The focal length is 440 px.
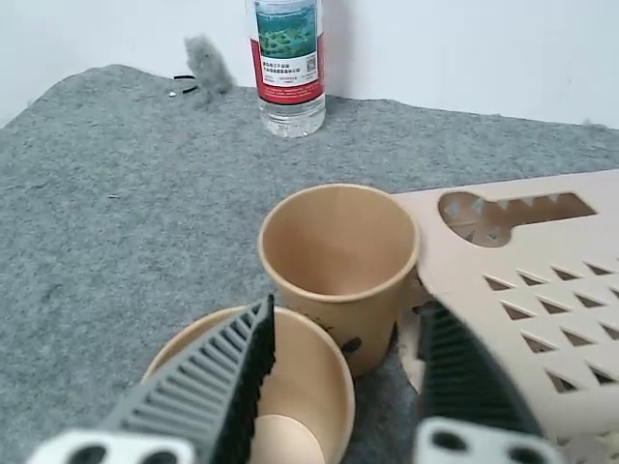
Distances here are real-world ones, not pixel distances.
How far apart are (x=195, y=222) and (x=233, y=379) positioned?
224 millimetres

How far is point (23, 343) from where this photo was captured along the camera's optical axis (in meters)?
0.237

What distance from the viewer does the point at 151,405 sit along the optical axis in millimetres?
85

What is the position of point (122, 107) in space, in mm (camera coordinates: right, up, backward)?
(-172, 116, -428)

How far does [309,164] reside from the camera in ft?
1.151

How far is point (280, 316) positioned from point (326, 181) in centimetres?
19.1

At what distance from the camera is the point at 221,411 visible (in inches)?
3.30

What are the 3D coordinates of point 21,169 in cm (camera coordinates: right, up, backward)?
(-22.7, 4.7, -36.0)

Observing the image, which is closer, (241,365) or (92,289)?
(241,365)

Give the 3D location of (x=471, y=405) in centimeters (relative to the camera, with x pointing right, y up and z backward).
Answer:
(3.3, -3.4, -8.4)

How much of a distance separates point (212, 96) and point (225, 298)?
10.04 inches

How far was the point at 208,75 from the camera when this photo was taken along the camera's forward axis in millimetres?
442

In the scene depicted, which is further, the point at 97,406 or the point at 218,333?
the point at 97,406

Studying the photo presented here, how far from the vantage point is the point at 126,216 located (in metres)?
0.313

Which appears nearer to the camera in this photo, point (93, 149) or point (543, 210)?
point (543, 210)

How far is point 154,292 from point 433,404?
0.688 ft

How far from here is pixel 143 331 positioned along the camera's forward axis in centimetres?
24.4

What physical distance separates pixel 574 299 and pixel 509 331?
31mm

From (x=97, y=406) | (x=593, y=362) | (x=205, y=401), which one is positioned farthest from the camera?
(x=97, y=406)

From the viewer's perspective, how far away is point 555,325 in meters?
0.154

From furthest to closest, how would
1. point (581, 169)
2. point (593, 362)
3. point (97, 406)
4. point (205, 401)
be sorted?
point (581, 169), point (97, 406), point (593, 362), point (205, 401)

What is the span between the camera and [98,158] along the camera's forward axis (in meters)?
0.368

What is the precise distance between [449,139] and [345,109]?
3.92 inches
